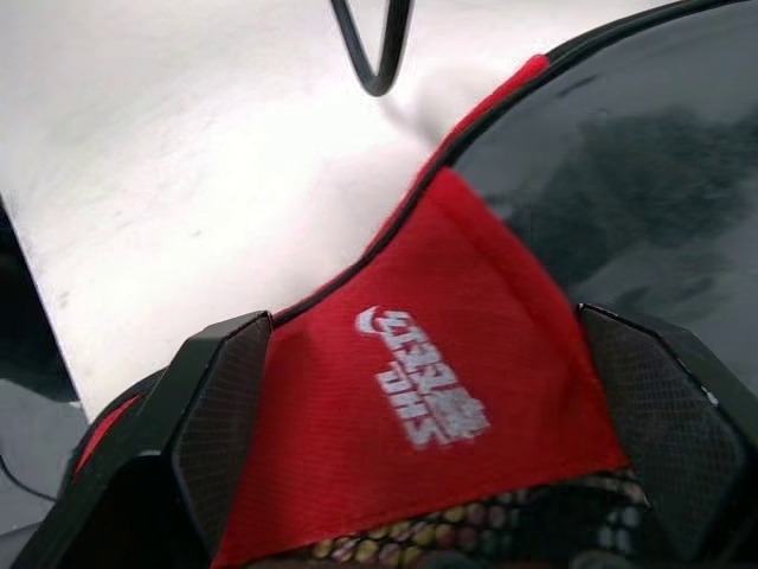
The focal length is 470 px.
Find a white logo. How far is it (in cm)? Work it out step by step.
Location: (435, 409)
Edge pixels: (384, 311), (455, 440)
Apparent size = sqrt((455 - 384)^2 + (440 - 311)^2) = 147 px
Physical size: about 3.1 cm
Depth = focal length * physical size / apparent size = 470 * 3.1 / 147 = 9.9 cm
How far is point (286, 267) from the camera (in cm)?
13.8
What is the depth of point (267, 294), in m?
0.135
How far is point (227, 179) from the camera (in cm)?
15.9
